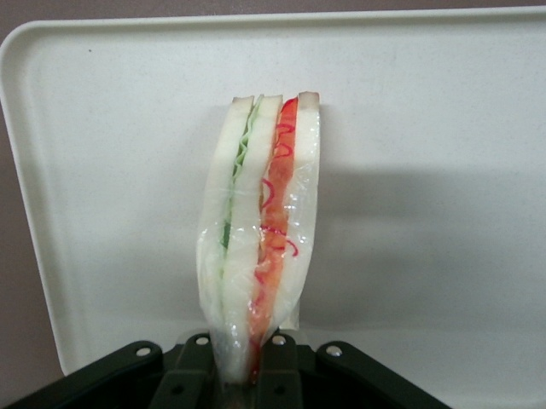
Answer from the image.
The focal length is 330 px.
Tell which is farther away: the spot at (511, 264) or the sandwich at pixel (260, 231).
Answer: the spot at (511, 264)
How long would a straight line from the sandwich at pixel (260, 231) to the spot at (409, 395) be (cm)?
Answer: roughly 7.3cm
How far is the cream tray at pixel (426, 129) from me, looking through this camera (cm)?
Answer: roughly 19.4cm
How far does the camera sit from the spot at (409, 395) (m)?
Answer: roughly 0.089m
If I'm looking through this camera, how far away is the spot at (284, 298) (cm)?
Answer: roughly 12.3cm
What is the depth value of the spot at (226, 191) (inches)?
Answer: roughly 5.7in
